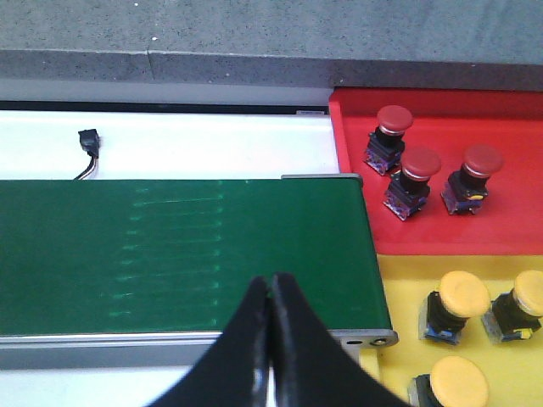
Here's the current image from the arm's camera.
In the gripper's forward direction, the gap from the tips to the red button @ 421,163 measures 29.1cm.
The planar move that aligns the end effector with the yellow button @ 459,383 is 12.1cm to the right and 14.3cm down.
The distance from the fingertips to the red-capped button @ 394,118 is 36.9cm.
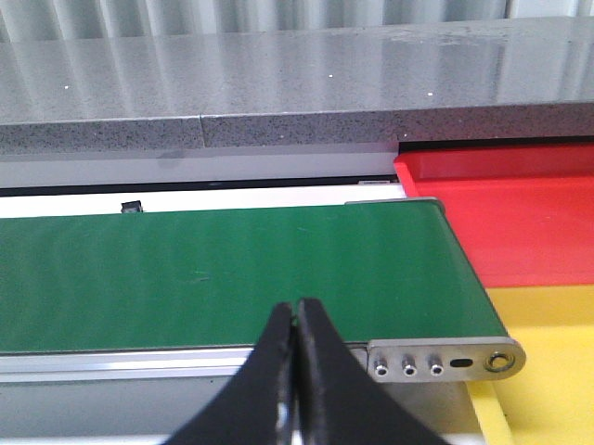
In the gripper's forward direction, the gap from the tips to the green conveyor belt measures 16.6cm.
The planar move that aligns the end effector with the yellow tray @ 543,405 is 14.5cm to the right and 13.4cm down.
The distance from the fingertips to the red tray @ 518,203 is 43.8cm.
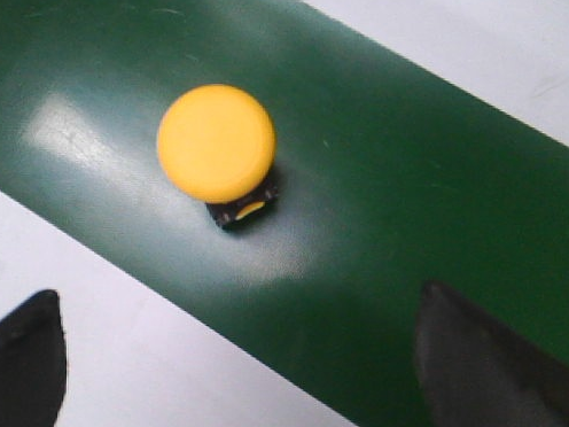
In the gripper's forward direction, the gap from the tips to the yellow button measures 6.9cm.
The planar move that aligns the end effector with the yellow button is 1.0cm to the left and 1.9cm up.
